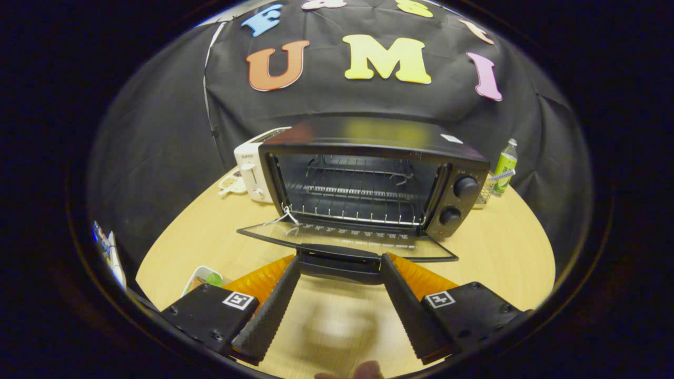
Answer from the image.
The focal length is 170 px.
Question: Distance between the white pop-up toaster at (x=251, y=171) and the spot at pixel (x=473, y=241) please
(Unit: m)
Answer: 0.529

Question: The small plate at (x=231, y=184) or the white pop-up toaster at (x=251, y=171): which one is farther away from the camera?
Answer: small plate

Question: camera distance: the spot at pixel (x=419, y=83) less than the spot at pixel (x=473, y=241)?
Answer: no

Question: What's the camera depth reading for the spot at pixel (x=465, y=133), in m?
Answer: 0.556

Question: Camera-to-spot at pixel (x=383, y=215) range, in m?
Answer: 0.329

